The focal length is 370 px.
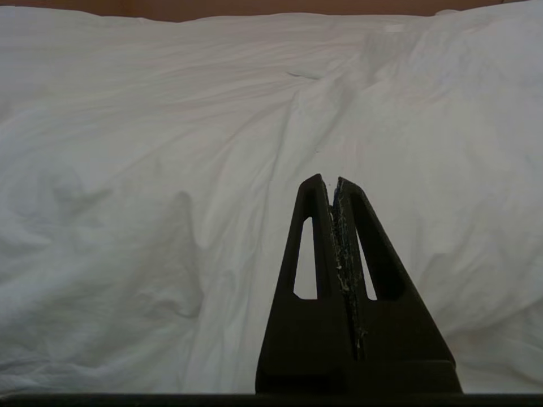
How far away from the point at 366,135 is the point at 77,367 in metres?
0.393

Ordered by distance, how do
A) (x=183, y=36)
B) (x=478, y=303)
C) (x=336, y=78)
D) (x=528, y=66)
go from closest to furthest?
1. (x=478, y=303)
2. (x=528, y=66)
3. (x=336, y=78)
4. (x=183, y=36)

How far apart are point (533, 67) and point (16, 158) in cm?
64.2

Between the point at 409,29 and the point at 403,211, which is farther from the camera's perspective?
the point at 409,29

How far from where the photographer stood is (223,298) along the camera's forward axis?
14.38 inches

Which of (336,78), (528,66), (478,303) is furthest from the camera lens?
(336,78)

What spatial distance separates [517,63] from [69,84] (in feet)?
2.337

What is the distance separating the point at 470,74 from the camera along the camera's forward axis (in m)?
0.412

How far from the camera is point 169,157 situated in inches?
17.22

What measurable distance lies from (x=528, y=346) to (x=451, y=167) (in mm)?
223

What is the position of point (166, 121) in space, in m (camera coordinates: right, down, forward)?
(-0.140, -0.110, 0.505)

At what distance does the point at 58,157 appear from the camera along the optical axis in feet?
1.522

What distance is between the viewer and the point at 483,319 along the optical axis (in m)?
0.315

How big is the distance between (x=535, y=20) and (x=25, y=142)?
705 millimetres

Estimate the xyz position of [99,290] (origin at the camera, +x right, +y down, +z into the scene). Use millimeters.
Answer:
(-182, 93, 406)

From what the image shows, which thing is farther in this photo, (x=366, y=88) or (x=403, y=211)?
(x=366, y=88)

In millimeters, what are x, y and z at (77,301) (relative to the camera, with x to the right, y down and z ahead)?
(-206, 104, 408)

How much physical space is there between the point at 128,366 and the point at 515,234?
0.408 m

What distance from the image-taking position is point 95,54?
0.848m

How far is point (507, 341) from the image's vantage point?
372mm

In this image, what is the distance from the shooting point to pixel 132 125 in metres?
0.503

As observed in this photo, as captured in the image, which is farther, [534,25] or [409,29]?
[409,29]

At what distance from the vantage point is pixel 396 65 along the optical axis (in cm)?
47.2
